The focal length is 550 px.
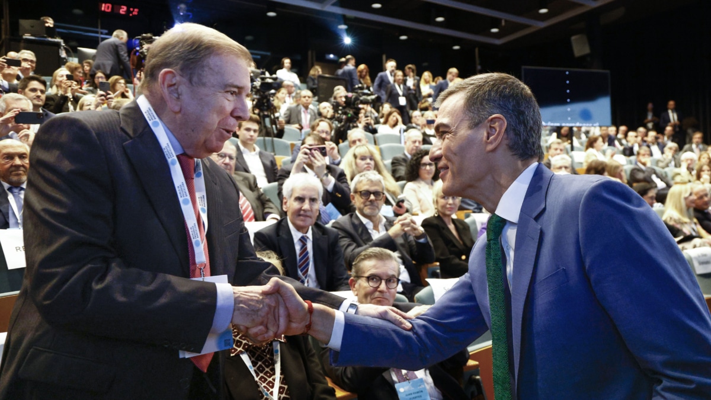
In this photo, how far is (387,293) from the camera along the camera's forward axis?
9.49ft

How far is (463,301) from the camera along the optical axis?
169 centimetres

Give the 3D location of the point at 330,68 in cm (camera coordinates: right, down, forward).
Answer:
(-76, -399, 1659)

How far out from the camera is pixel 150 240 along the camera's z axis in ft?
4.34

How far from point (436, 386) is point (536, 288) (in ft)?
5.16

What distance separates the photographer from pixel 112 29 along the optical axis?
1357cm

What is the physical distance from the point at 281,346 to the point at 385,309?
100cm

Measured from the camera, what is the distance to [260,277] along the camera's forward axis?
1777 mm

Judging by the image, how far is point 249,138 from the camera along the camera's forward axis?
554 cm

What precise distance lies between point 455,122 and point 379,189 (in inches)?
111

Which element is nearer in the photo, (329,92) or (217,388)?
(217,388)

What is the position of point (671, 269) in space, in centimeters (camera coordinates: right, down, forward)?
(67, 15, 116)

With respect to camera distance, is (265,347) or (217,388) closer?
(217,388)

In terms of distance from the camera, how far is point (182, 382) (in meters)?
1.36

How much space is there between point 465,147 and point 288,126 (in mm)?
6997

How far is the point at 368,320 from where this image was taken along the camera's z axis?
171 cm

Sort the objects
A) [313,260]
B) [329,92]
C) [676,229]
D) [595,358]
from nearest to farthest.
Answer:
[595,358], [313,260], [676,229], [329,92]

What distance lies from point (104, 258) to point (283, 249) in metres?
2.35

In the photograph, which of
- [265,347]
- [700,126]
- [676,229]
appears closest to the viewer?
[265,347]

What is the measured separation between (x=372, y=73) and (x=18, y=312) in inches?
652

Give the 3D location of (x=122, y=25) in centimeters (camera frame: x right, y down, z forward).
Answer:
(-574, -432, 1350)

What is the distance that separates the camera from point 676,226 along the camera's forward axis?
5.74m

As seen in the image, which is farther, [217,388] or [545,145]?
[545,145]
